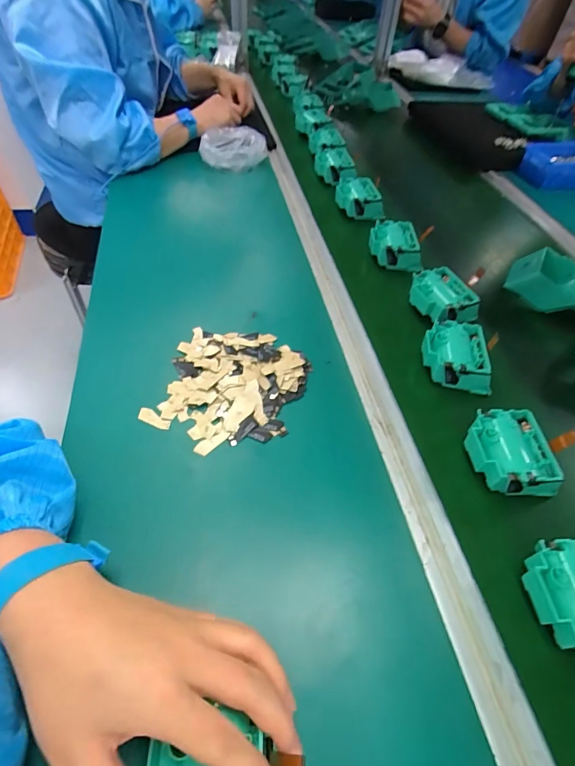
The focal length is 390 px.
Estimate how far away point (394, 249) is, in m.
0.572
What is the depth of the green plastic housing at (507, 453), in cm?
37.7
